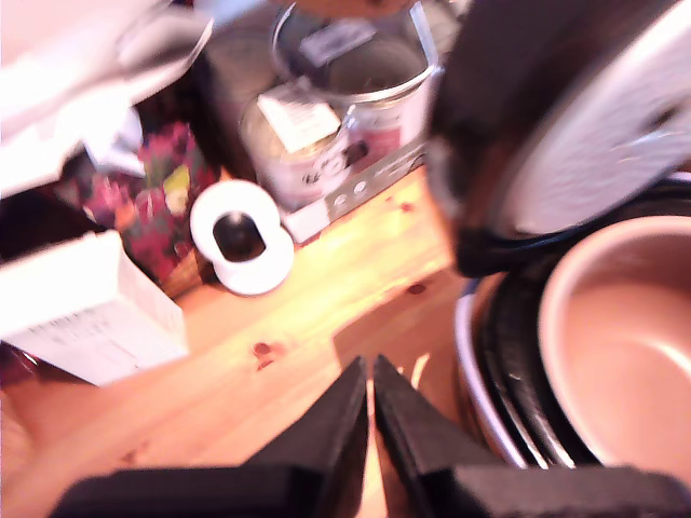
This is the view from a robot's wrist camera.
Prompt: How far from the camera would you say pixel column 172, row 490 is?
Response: About 5.6 centimeters

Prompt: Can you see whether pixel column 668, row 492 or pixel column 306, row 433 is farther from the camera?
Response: Pixel column 306, row 433

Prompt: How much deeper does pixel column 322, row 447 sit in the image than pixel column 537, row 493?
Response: About 3.2 centimeters

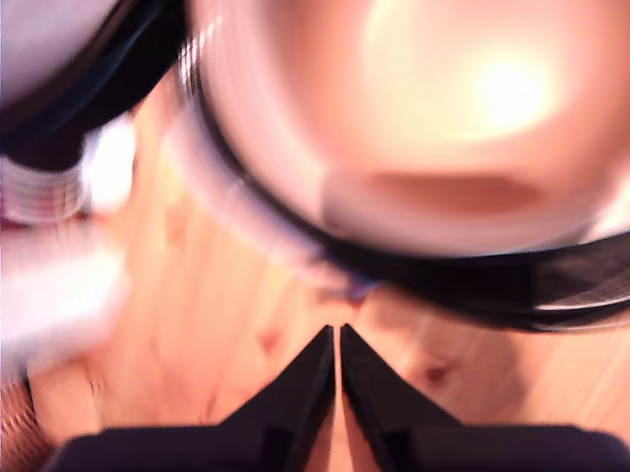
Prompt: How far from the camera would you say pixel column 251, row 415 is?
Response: About 8.3 centimeters

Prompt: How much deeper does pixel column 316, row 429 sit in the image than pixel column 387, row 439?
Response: About 2.2 centimeters

